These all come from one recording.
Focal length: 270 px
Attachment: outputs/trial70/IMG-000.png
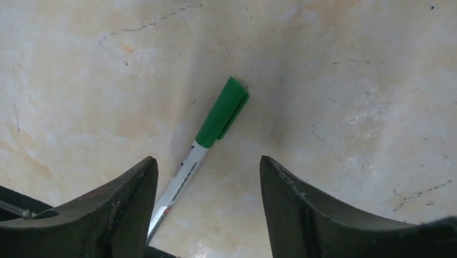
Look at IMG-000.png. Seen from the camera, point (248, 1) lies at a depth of fourteen centimetres.
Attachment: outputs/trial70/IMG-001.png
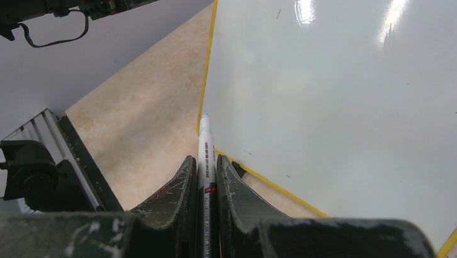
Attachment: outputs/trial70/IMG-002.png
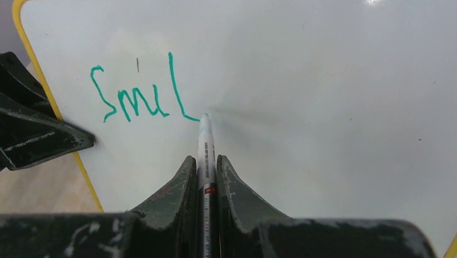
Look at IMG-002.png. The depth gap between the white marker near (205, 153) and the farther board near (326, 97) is five centimetres.
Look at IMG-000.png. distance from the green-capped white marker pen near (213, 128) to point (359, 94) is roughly eight centimetres
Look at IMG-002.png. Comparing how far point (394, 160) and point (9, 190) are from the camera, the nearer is point (394, 160).
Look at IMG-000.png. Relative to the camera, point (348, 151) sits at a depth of fifteen centimetres.
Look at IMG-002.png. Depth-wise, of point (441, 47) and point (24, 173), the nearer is point (441, 47).
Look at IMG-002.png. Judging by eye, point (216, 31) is eighteen centimetres from the camera.
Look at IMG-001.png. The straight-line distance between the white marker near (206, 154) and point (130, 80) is fifty-eight centimetres.
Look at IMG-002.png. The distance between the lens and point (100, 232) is three centimetres.
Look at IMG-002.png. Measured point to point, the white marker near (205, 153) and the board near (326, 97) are ten centimetres apart.
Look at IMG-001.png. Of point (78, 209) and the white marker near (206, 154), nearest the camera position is the white marker near (206, 154).
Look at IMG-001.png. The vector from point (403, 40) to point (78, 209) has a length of fifty-two centimetres.
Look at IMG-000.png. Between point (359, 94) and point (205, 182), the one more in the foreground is point (359, 94).
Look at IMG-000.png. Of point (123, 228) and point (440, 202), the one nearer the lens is point (123, 228).
